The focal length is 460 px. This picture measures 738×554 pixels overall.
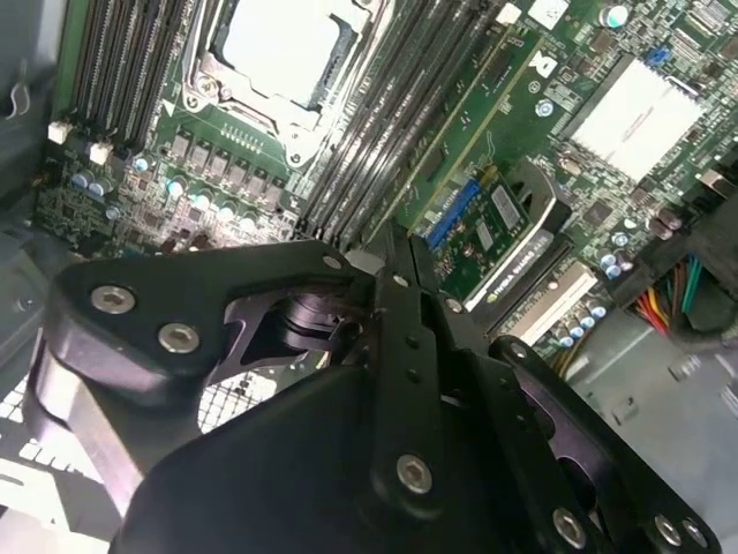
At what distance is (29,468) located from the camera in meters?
0.165

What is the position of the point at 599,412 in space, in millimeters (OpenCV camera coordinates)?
(131, 78, 256)

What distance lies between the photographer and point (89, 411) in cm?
6.9

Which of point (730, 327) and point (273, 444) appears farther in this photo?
point (730, 327)

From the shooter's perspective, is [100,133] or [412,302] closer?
[412,302]

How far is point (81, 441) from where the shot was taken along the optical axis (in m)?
0.073

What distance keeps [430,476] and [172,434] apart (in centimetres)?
3.9

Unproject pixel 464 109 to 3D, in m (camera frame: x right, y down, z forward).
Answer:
(0.046, -0.078, 0.215)

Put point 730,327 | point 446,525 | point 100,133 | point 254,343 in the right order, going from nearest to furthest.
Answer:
1. point 446,525
2. point 254,343
3. point 730,327
4. point 100,133

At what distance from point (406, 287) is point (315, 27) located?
13.3 cm

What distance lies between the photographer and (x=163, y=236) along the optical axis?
26.5 centimetres

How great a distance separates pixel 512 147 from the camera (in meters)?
0.228

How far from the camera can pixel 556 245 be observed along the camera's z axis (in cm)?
25.2

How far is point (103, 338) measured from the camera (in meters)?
0.067

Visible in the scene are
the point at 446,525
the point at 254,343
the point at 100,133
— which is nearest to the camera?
the point at 446,525

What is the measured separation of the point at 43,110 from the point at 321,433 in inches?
9.53

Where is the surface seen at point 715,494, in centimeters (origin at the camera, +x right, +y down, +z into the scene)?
(14.5, 9.2, 18.8)

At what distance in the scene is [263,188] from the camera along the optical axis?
0.246 m

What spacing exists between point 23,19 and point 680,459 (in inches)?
13.63

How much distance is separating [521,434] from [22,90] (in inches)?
9.78

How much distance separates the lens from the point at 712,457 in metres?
0.195

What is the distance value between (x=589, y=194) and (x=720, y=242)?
0.062 metres

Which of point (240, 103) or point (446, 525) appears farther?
point (240, 103)
